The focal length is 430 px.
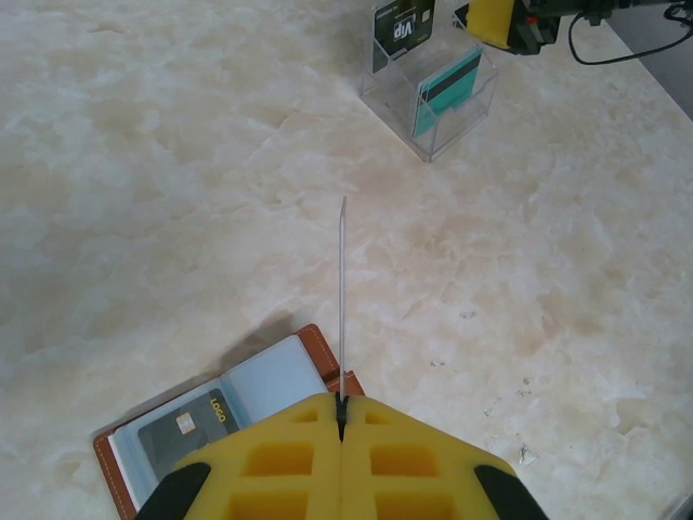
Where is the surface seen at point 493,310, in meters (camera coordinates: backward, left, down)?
(-0.363, -0.131, 0.040)

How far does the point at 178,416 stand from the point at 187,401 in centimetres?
1.0

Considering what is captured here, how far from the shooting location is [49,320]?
11.07 inches

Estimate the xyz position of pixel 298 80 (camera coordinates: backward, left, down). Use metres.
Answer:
(-0.404, 0.039, -0.174)

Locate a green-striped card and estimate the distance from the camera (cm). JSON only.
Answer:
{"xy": [449, 81], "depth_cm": 39.0}

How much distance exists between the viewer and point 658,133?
0.51m

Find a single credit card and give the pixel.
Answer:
[342,293]

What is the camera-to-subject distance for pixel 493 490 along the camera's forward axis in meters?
0.06

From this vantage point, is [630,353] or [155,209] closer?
[155,209]

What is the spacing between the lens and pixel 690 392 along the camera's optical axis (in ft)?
1.24

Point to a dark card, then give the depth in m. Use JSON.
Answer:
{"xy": [195, 425], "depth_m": 0.265}

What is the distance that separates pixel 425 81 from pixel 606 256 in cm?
24.6

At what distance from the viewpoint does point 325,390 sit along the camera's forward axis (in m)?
0.27

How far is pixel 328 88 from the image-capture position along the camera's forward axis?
40.9cm

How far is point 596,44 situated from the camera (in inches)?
21.30

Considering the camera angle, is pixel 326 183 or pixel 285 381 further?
pixel 326 183

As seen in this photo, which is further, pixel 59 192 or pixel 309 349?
pixel 59 192

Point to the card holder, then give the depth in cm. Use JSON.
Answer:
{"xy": [271, 379], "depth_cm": 27.4}

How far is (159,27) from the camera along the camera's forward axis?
38.9cm

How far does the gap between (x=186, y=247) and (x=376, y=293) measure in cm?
15.1

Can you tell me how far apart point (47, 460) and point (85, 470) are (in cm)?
2.3
